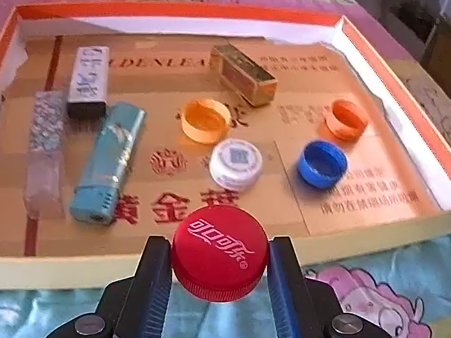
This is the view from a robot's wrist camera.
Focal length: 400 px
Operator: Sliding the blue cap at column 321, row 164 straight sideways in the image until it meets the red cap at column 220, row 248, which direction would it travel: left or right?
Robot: Left.
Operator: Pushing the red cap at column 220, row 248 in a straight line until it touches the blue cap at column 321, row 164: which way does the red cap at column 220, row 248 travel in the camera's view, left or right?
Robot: Right.
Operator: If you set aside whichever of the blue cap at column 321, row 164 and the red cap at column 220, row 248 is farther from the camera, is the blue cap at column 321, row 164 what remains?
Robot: No.
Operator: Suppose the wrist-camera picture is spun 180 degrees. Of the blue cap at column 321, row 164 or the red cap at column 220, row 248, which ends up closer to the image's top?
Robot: The red cap.
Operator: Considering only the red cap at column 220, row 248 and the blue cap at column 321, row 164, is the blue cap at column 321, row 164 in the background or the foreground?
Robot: The background.
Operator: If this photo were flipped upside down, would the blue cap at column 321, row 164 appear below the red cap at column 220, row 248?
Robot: Yes.
